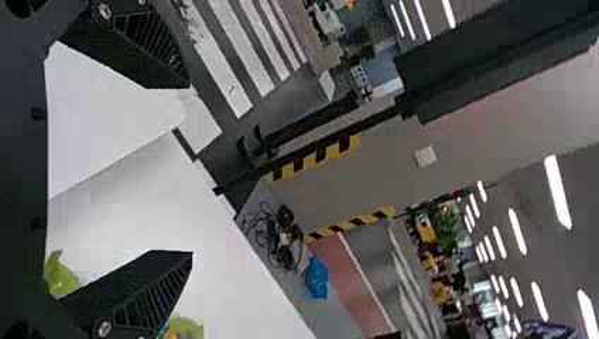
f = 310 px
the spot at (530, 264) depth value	6.502 metres
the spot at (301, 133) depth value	2.215 metres
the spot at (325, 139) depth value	1.407 metres
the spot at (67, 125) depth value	0.342 metres
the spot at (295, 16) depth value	6.470 metres
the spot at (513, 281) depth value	8.199 metres
